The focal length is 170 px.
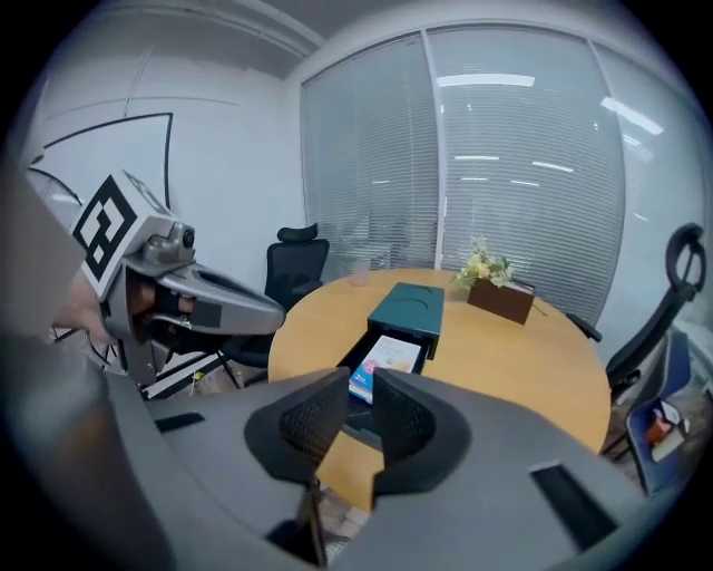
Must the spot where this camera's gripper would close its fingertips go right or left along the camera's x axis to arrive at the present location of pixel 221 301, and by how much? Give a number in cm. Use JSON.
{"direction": "left", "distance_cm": 8.9}

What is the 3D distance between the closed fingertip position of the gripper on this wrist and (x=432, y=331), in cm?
24.0

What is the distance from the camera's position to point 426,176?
806 mm

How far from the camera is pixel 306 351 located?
34.8 cm

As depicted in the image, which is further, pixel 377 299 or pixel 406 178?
pixel 406 178

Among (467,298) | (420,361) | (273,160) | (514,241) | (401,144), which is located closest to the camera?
(420,361)

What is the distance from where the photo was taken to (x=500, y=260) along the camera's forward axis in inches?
17.31

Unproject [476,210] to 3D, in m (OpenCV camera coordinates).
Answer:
(0.596, -0.383, 0.717)

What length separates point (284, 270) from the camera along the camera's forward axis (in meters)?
1.18

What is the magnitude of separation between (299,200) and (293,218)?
16.7 cm

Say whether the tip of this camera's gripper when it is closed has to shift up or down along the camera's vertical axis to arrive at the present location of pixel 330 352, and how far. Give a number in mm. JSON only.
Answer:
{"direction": "down", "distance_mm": 94}

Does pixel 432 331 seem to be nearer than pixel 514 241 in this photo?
Yes

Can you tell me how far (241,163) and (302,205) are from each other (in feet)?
2.01

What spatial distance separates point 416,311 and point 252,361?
2.586 ft

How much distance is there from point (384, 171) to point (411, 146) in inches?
8.48

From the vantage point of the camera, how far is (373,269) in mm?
1184

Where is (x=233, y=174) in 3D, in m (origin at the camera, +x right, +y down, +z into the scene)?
(-0.948, -0.831, 0.950)

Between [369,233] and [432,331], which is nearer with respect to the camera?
[432,331]

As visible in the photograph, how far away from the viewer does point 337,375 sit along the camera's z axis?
0.306 ft

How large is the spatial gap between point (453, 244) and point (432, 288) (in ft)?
1.69

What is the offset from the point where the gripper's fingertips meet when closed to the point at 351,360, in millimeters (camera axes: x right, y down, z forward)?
(-8, 82, 178)

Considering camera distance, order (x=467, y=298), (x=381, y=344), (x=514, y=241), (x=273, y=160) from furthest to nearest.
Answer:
1. (x=273, y=160)
2. (x=514, y=241)
3. (x=467, y=298)
4. (x=381, y=344)

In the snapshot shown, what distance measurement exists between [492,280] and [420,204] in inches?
25.16

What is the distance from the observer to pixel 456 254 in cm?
84.6

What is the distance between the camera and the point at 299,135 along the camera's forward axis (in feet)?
3.72

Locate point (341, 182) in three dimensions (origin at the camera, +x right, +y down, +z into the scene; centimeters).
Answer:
(-13.0, -73.4, 108.8)

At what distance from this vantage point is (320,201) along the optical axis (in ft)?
4.05
